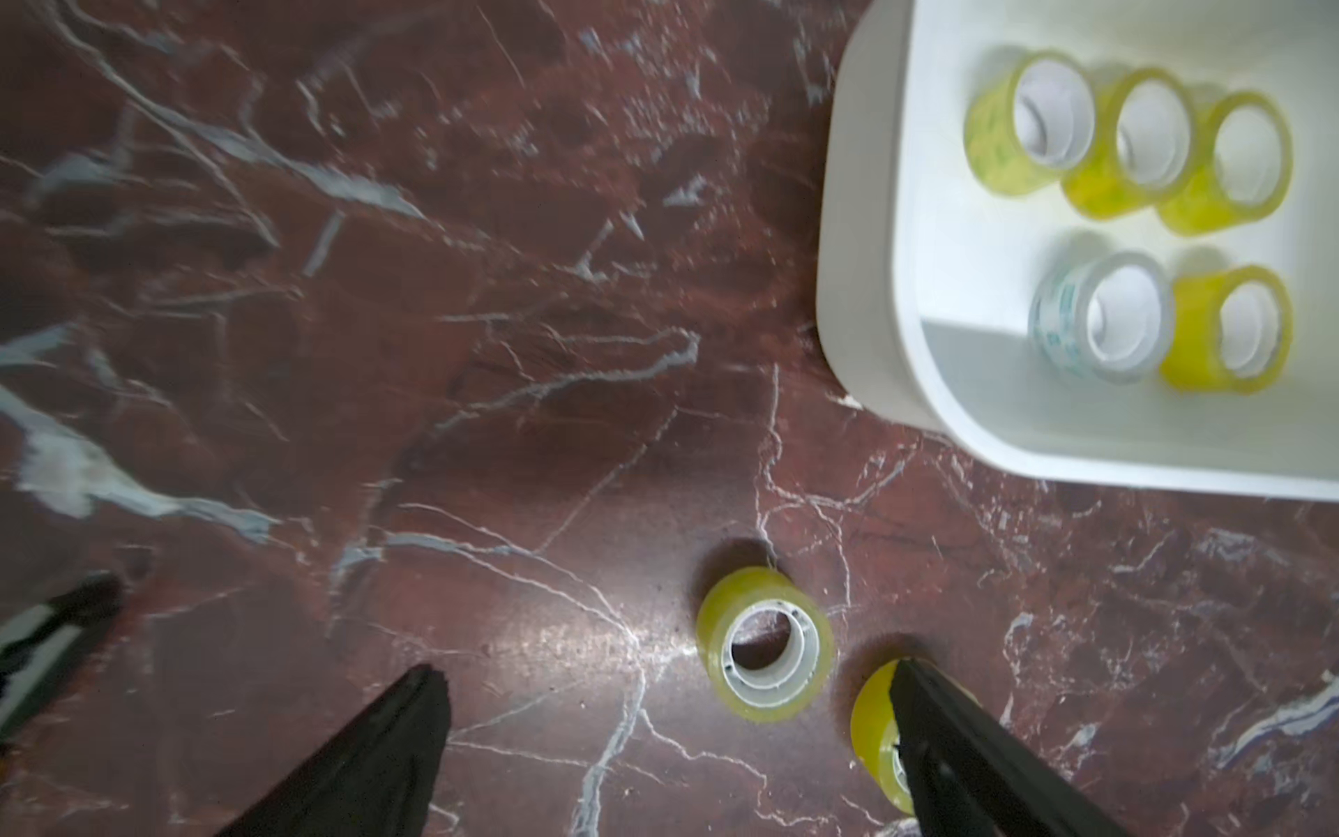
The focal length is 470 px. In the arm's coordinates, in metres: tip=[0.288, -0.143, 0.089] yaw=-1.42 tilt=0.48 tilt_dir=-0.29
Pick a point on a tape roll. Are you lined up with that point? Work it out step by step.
Tape roll: pixel (769, 692)
Spot straight below the gripper: (623, 559)
Offset right in the picture ≈ 0.049 m
Offset up in the picture ≈ -0.044 m
Picture right, in the arm's axes = (cos(yaw), sin(yaw)) = (cos(-1.42), sin(-1.42)) = (0.150, -0.989)
Picture up, in the arm's axes = (-sin(yaw), cos(yaw)) = (0.989, 0.150)
Move = offset right × picture right + offset up × picture up = 0.049 × (0.150, -0.989) + (-0.044) × (0.989, 0.150) = (-0.036, -0.055) m
Goal = tip + move = (0.288, -0.143) + (-0.036, -0.055) = (0.252, -0.198) m
Length of the move = √((-0.036)² + (-0.055)²) = 0.066 m
Lined up (within 0.02 m)? 0.066 ≥ 0.02, so no
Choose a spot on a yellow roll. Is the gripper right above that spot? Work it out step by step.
Yellow roll: pixel (1137, 169)
Spot straight below the gripper: (623, 559)
Offset right in the picture ≈ 0.197 m
Offset up in the picture ≈ 0.135 m
Picture right, in the arm's axes = (cos(yaw), sin(yaw)) = (cos(-1.42), sin(-1.42)) = (0.150, -0.989)
Picture up, in the arm's axes = (-sin(yaw), cos(yaw)) = (0.989, 0.150)
Move = offset right × picture right + offset up × picture up = 0.197 × (0.150, -0.989) + 0.135 × (0.989, 0.150) = (0.163, -0.175) m
Goal = tip + move = (0.288, -0.143) + (0.163, -0.175) = (0.451, -0.318) m
Length of the move = √(0.163² + (-0.175)²) = 0.239 m
Lined up (within 0.02 m)? 0.239 ≥ 0.02, so no
